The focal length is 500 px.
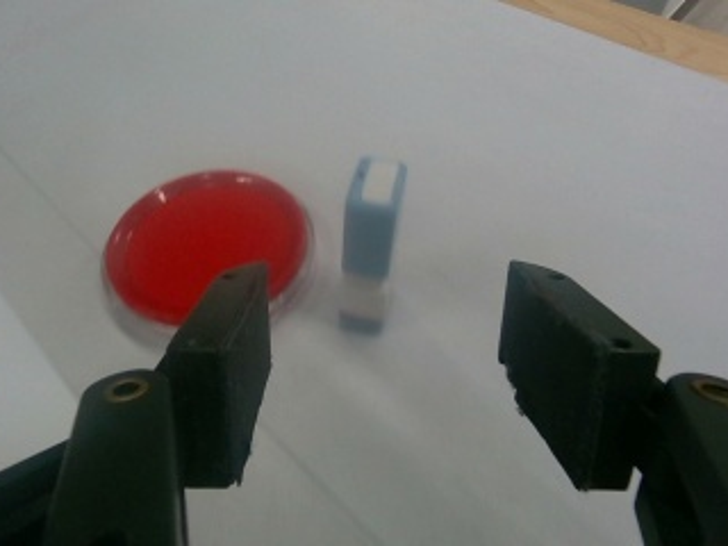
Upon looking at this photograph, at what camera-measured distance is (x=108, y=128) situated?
9.79 inches

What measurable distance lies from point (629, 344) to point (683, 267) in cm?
15.4

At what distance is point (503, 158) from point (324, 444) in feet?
0.514

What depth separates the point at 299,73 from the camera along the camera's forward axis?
10.97 inches

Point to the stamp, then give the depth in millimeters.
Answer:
[371,242], 148 millimeters

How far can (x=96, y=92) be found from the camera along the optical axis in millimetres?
268

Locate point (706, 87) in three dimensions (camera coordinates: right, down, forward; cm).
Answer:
(18.4, -10.0, 27.2)

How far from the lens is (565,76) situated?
0.279 metres

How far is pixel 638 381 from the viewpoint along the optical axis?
0.230 ft

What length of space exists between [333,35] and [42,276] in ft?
0.713

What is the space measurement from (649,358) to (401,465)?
0.318 ft

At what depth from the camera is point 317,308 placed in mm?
183

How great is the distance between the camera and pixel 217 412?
0.229 ft

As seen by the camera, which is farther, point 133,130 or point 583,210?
point 133,130

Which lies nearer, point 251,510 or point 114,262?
point 251,510

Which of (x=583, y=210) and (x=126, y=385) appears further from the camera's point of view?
(x=583, y=210)

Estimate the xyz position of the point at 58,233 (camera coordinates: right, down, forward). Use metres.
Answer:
(-0.131, -0.017, 0.205)

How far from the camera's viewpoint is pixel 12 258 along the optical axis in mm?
197
